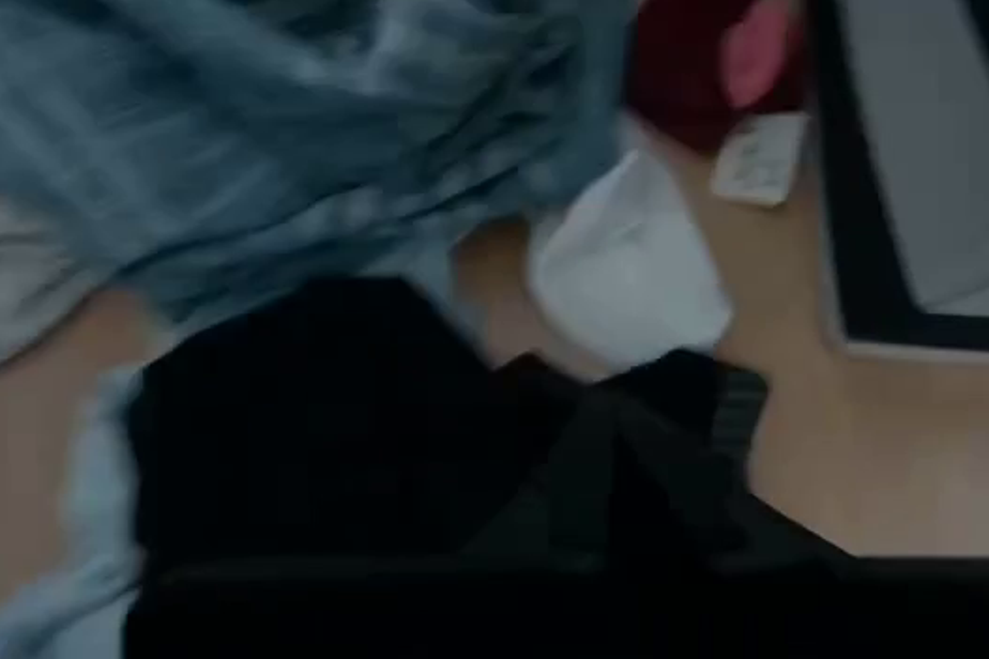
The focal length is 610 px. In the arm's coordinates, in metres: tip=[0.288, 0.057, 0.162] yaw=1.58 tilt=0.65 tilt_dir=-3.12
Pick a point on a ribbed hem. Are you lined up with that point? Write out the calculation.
Ribbed hem: pixel (721, 400)
Spot straight below the gripper: (578, 473)
Gap right in the image ≈ 0.057 m
Gap up in the image ≈ 0.026 m
Image right, in the arm's axes = (cos(yaw), sin(yaw)) = (cos(1.58), sin(1.58)) = (-0.009, 1.000)
Image up, in the arm's axes = (-sin(yaw), cos(yaw)) = (-1.000, -0.009)
Move = gap right · image right + gap up · image up = 0.057 · (-0.009, 1.000) + 0.026 · (-1.000, -0.009) = (-0.027, 0.057) m
Goal = tip + move = (0.288, 0.057) + (-0.027, 0.057) = (0.261, 0.114) m
Length of the move = √((-0.027)² + 0.057²) = 0.063 m
Lined up (within 0.02 m)? 0.063 ≥ 0.02, so no
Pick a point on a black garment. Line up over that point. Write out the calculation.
Black garment: pixel (323, 434)
Spot straight below the gripper: (578, 473)
Gap right in the image ≈ -0.095 m
Gap up in the image ≈ 0.010 m
Image right, in the arm's axes = (cos(yaw), sin(yaw)) = (cos(1.58), sin(1.58)) = (-0.009, 1.000)
Image up, in the arm's axes = (-sin(yaw), cos(yaw)) = (-1.000, -0.009)
Move = gap right · image right + gap up · image up = -0.095 · (-0.009, 1.000) + 0.010 · (-1.000, -0.009) = (-0.009, -0.095) m
Goal = tip + move = (0.288, 0.057) + (-0.009, -0.095) = (0.279, -0.038) m
Length of the move = √((-0.009)² + (-0.095)²) = 0.095 m
Already lined up (within 0.02 m)? 0.095 ≥ 0.02, so no
